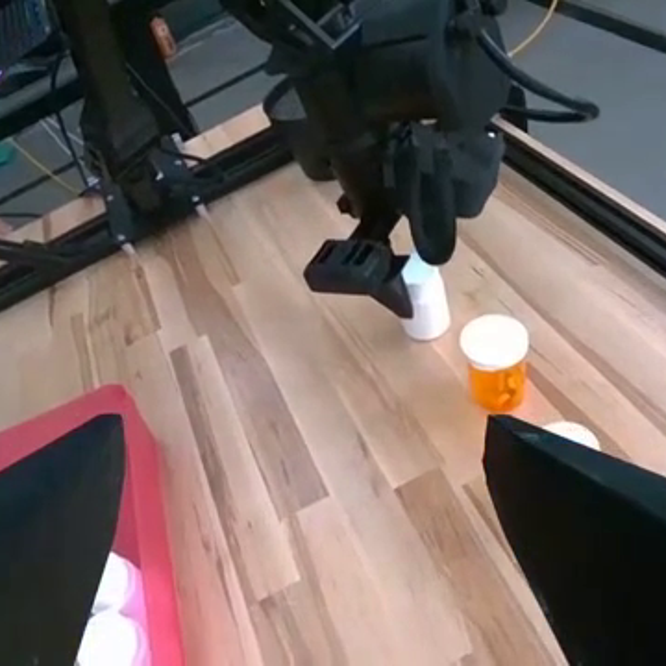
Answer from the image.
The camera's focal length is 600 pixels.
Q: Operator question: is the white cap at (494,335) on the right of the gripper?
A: yes
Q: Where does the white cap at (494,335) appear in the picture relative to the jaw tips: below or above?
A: above
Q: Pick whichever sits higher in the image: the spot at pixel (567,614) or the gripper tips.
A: the gripper tips
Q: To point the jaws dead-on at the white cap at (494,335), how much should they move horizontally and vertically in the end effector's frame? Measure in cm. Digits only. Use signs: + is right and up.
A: [15.6, -9.4]
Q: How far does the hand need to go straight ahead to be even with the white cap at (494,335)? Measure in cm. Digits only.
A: 29.8
